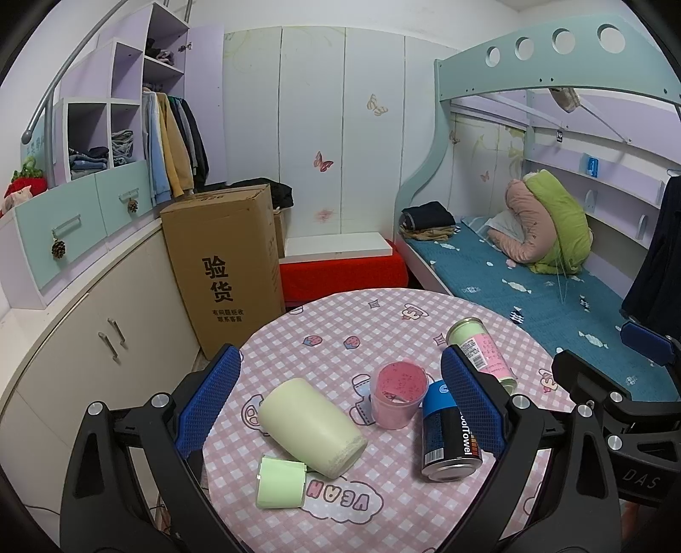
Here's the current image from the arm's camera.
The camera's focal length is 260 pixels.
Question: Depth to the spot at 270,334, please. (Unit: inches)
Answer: Estimated at 17.5in.

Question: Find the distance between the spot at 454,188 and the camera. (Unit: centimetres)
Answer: The camera is 170.3cm from the spot at 454,188.

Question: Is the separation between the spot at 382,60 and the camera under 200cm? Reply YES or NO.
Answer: YES

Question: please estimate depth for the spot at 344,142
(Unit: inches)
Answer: Around 58.7in.

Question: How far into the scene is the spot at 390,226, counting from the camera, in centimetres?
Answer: Roughly 179.8cm.

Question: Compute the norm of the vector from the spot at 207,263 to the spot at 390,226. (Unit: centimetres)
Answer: I'd say 124.5cm.

